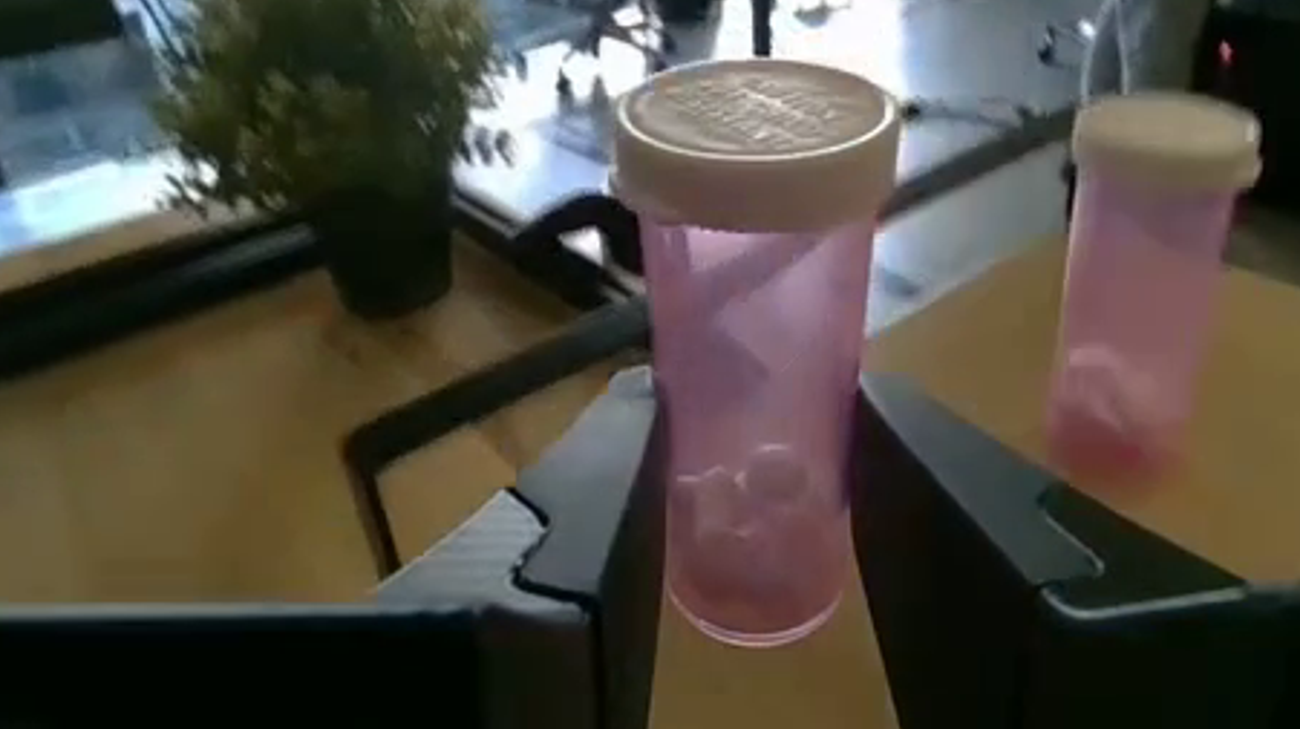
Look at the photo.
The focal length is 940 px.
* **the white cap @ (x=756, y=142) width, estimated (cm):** 2.4
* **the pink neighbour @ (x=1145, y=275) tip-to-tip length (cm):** 6.9
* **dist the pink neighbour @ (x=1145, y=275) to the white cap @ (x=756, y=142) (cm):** 10.1
